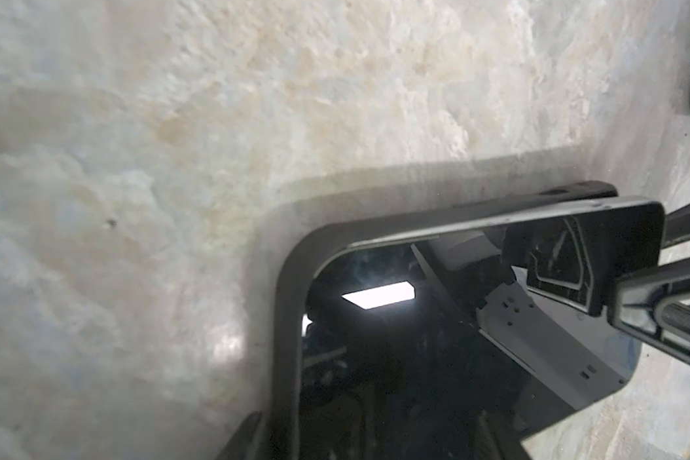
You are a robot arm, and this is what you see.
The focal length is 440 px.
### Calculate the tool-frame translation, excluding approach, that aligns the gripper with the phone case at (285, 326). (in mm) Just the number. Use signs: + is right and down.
-18, -22

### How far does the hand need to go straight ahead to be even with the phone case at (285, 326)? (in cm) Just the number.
0.8

